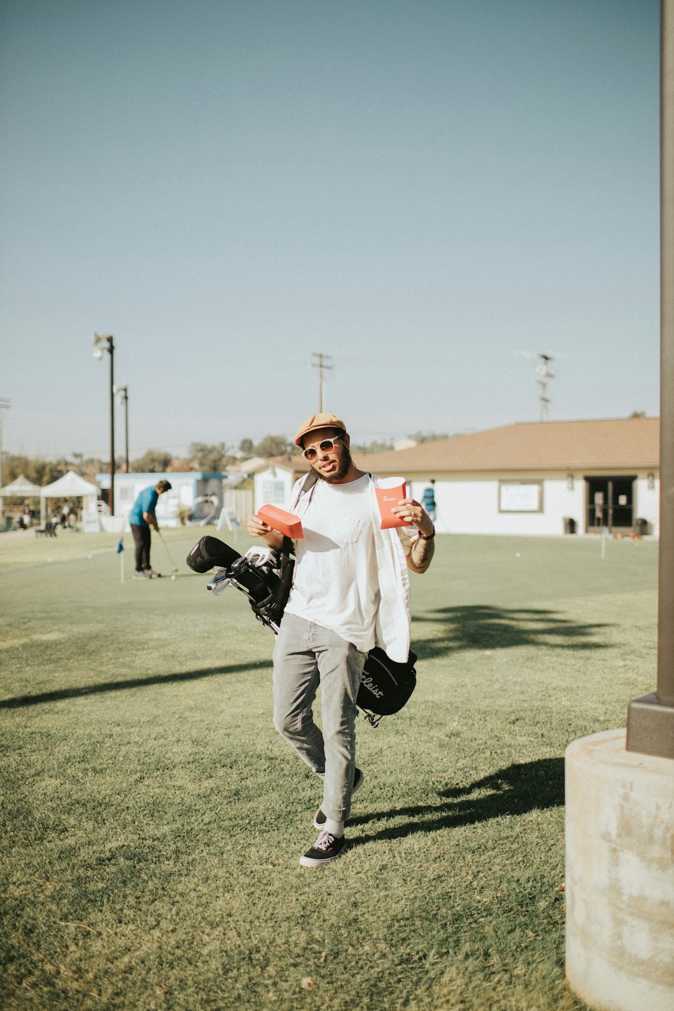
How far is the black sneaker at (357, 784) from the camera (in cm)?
394.1
